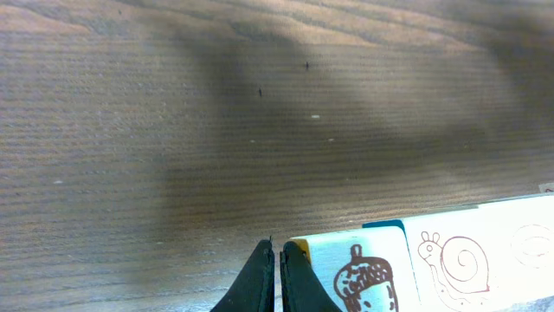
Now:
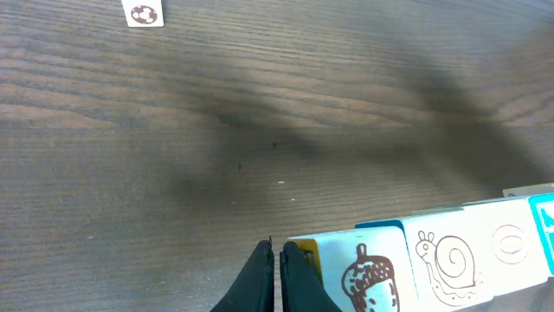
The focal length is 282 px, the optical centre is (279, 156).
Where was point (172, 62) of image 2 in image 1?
out of view
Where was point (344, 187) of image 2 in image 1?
[397, 126]
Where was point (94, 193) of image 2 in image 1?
[62, 123]
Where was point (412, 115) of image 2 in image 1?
[487, 36]
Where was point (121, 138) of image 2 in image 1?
[97, 48]
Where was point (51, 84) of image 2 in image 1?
out of view
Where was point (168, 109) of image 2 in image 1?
[161, 12]
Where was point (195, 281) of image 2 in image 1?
[202, 242]
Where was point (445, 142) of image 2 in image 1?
[528, 74]
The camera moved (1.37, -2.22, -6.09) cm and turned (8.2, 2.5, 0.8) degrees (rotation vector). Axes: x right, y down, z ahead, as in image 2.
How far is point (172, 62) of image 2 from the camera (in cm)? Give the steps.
In image 1: out of view, so can't triangulate
Depth ≈ 25.6 cm
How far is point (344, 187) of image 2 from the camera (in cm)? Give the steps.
In image 1: (397, 126)
Lens distortion: small
Corrected for the turn = (397, 126) rotated by (-8.2, -2.5, -0.8) degrees = (382, 165)
Shift in x = 382 - 344 = 38 px
Pixels from centre = 382 - 279 = 103 px
Depth = (focal length × move right - pixels from centre × move ahead) / shift = (282 × 1.37 - 103 × (-6.09)) / 38 = (386.34 - (-627.27)) / 38 = 1013.61 / 38 = 26.7 cm
